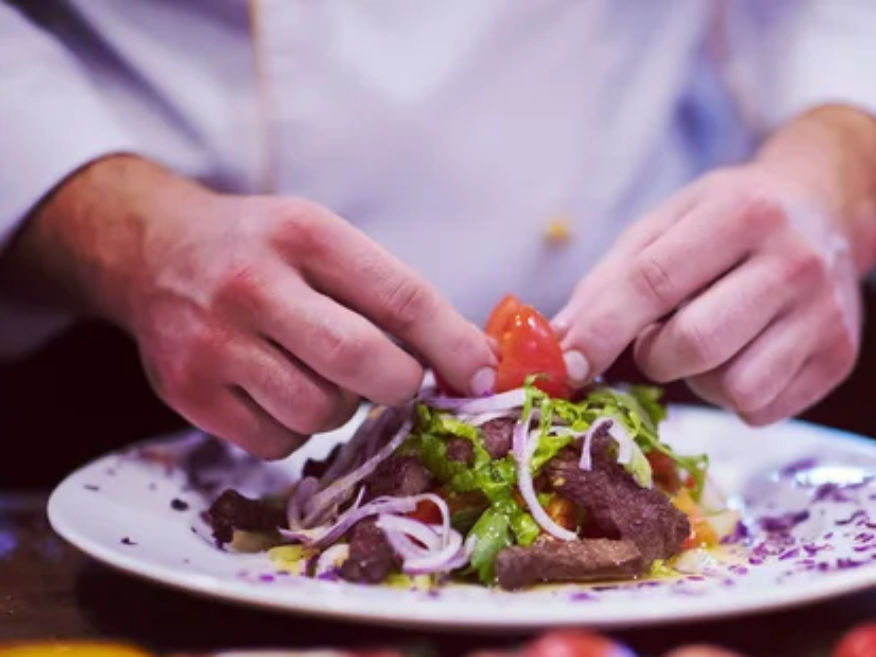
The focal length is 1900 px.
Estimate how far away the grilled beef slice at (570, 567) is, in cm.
60.4
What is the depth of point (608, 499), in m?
0.641
